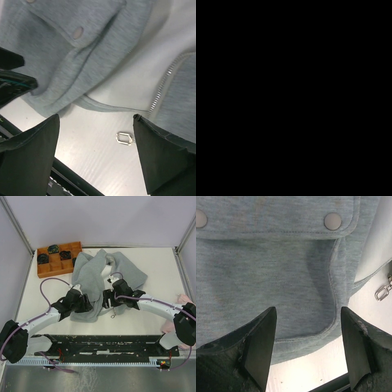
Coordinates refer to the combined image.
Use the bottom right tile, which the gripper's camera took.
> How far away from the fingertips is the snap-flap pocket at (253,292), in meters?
~0.068 meters.
